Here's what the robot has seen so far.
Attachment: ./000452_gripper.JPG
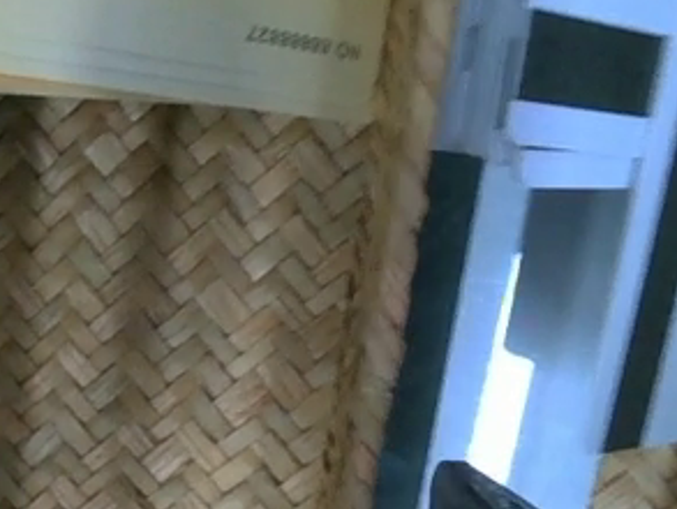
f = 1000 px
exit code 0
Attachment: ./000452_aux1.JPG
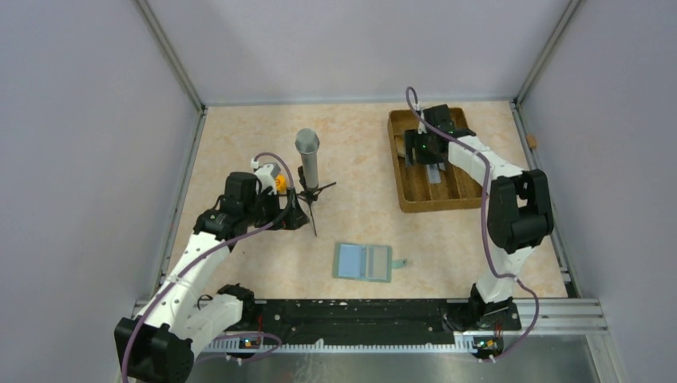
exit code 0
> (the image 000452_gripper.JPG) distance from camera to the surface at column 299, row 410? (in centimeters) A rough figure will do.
Approximately 21 centimeters.
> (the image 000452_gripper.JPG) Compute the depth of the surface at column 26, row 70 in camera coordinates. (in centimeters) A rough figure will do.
The depth is 16 centimeters.
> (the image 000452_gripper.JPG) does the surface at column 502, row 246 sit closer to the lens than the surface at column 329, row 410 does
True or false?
True
